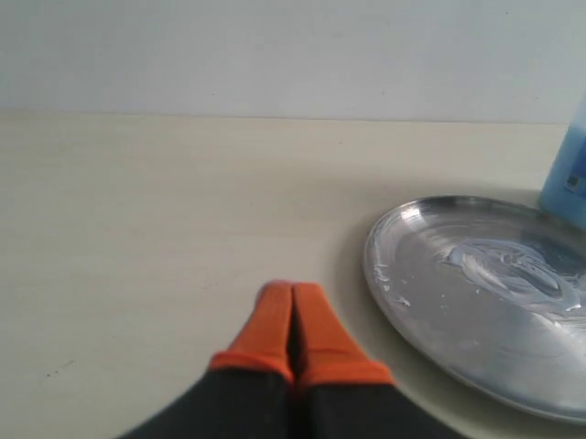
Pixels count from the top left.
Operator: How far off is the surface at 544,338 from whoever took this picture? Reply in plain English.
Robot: It's about 33.6 centimetres away.
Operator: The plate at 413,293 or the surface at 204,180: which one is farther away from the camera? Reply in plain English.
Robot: The surface at 204,180 is deeper.
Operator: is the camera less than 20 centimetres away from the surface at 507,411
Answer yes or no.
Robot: No
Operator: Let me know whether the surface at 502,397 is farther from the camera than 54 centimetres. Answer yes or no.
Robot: No
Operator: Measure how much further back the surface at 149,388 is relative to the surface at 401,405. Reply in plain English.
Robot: 21.8 centimetres, approximately.
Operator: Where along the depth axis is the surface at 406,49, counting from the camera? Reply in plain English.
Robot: 64.0 centimetres from the camera.
